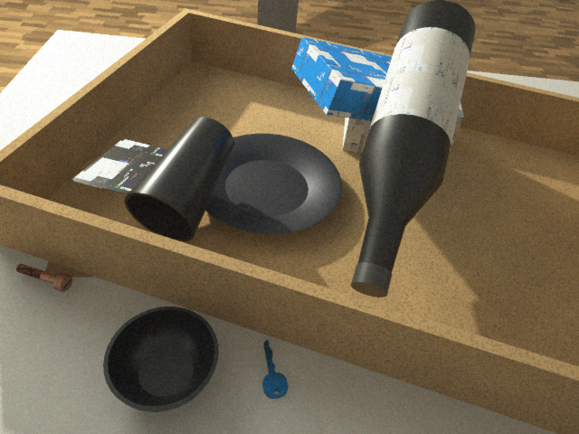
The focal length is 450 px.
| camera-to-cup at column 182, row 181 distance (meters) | 0.397 |
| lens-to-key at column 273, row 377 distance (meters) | 0.353 |
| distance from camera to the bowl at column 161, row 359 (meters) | 0.354 |
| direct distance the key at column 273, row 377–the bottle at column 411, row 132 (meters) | 0.230 |
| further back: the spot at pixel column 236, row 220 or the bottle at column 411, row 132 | spot at pixel column 236, row 220 |
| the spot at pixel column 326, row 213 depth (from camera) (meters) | 0.460 |
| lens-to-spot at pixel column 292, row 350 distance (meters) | 0.373 |
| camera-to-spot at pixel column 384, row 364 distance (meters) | 0.355 |
